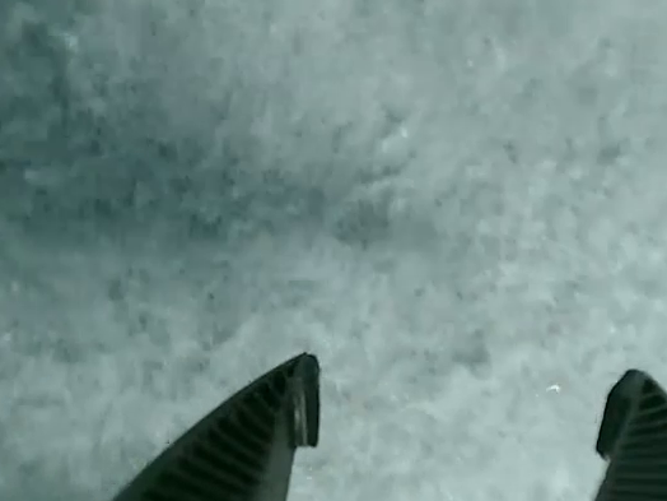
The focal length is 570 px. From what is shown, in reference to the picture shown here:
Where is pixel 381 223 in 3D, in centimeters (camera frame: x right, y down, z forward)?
(1.4, -0.8, 16.5)

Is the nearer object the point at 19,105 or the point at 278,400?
the point at 278,400

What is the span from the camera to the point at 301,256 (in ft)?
0.544

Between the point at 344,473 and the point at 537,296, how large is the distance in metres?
0.079

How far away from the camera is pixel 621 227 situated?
0.166m

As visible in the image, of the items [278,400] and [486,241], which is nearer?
[278,400]

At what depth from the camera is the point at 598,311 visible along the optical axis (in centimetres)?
16.8

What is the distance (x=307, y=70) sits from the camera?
0.161 metres

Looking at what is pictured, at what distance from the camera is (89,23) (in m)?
0.159

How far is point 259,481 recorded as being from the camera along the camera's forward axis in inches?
3.63

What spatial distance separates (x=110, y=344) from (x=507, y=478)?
0.409ft

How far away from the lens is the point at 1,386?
16.9cm

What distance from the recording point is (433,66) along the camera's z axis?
16.2 cm

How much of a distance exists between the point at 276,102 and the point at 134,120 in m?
0.039

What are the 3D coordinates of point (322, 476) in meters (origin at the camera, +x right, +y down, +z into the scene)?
(-0.003, 0.068, 0.173)

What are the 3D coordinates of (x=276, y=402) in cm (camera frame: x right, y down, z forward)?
(-1.1, 2.8, 10.8)

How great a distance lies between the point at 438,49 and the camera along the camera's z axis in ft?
0.530

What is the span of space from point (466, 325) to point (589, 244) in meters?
0.044

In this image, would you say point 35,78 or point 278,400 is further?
point 35,78

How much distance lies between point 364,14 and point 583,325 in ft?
0.363

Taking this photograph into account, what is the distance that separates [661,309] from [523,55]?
86mm
